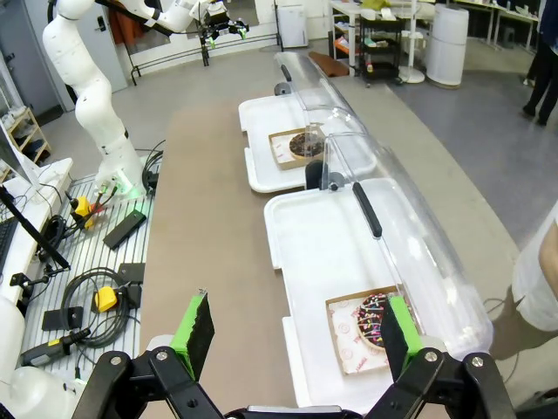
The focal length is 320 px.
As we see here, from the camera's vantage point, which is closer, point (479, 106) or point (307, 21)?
point (479, 106)

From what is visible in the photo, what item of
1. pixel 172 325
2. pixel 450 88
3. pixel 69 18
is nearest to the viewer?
pixel 172 325

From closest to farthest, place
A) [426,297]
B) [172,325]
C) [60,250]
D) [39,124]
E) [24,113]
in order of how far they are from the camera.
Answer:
[426,297] < [172,325] < [60,250] < [24,113] < [39,124]

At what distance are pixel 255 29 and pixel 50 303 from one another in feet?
12.810

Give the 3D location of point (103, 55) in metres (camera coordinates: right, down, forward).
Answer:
(-2.193, -2.010, 3.156)

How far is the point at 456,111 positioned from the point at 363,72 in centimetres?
103.5

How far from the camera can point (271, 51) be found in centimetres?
361.2

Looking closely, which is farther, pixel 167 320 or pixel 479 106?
pixel 479 106

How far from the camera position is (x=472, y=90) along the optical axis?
9.263 ft

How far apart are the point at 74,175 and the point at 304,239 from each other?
2.622 meters

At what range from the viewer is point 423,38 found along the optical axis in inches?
105.52

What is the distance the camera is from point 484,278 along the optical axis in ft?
4.606

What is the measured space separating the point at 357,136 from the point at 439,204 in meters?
1.512

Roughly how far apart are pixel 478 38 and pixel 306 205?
227.84 inches

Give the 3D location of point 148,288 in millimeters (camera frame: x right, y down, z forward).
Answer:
(-262, 145, 589)

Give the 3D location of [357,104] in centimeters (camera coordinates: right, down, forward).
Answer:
(70.3, -100.9, 266.5)

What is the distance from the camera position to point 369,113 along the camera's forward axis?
2550 millimetres

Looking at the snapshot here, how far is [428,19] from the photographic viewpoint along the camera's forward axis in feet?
8.937

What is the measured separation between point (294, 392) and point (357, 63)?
3365 millimetres

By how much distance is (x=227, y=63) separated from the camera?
3498 millimetres

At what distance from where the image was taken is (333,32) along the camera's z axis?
127.47 inches

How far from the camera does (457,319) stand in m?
0.309

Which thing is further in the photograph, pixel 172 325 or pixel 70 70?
pixel 70 70
